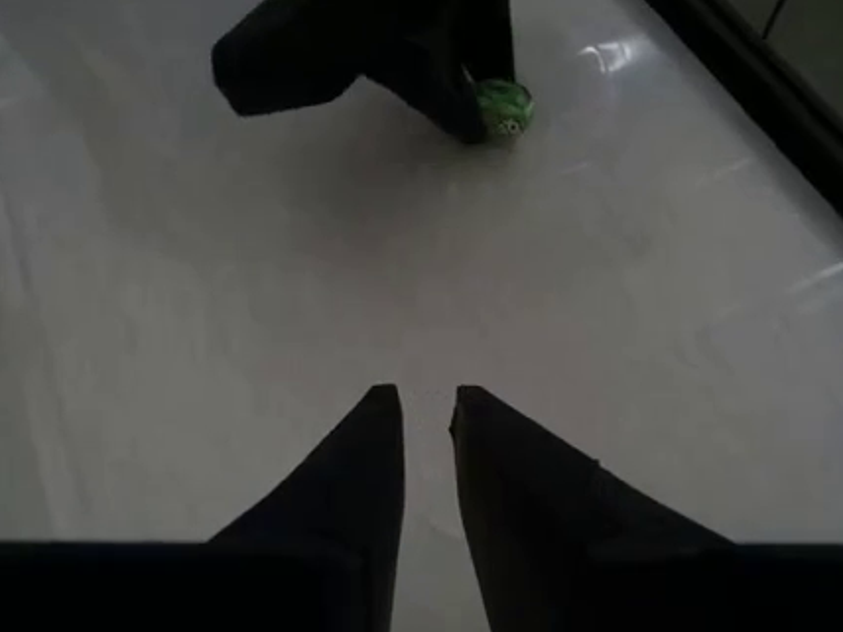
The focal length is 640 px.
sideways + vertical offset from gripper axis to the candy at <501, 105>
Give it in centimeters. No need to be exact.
The sideways and vertical offset from the gripper's axis to the candy at <501, 105> is 5 centimeters to the right and 4 centimeters up.
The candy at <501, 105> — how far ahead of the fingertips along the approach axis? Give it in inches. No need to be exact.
Looks like 8 inches.
